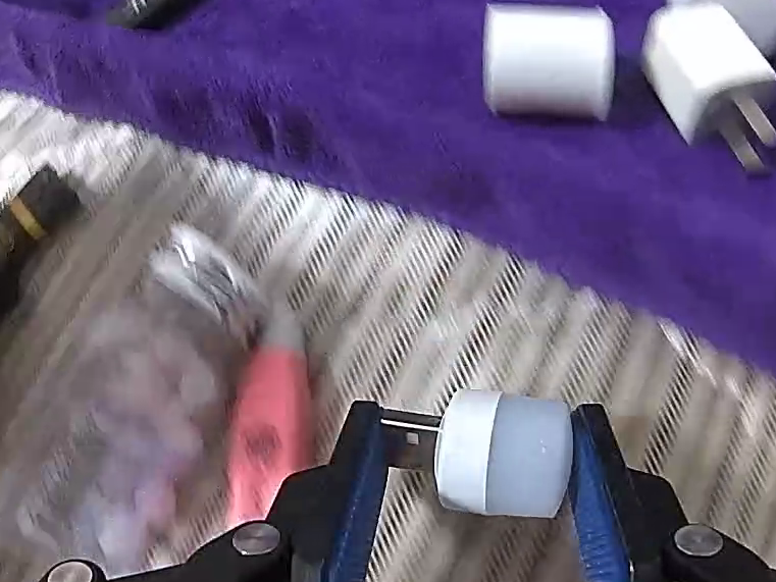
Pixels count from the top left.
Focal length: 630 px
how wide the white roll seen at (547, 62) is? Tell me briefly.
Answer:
Probably around 3.3 centimeters.
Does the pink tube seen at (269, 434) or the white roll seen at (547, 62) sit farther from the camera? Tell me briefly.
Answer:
The white roll, it's more distant.
